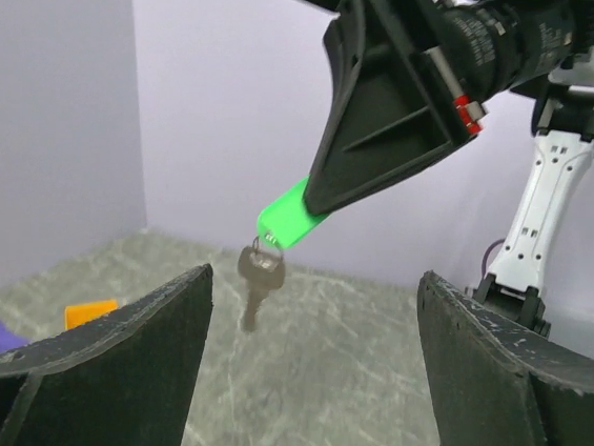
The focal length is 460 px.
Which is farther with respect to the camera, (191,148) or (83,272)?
(191,148)

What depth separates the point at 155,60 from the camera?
3.036 feet

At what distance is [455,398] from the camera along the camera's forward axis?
0.099 metres

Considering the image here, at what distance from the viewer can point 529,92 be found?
518 mm

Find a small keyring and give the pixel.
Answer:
(259,245)

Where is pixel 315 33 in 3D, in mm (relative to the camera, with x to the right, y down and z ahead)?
(34, -328, 784)

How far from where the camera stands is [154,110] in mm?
962

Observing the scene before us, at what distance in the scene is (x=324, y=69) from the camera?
796mm

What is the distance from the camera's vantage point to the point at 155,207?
40.85 inches

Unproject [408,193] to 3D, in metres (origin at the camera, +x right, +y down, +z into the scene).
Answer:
(0.201, -0.054, 0.804)

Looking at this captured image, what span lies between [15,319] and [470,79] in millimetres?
700

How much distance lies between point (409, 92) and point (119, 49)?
2.687 feet

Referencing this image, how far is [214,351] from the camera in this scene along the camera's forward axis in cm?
62.2

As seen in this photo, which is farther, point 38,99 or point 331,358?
point 38,99

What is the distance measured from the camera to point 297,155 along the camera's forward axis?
0.865 meters

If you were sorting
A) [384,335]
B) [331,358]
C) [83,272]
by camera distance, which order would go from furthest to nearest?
[83,272]
[384,335]
[331,358]

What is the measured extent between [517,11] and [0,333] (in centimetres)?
64.2

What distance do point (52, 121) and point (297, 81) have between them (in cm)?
42.0
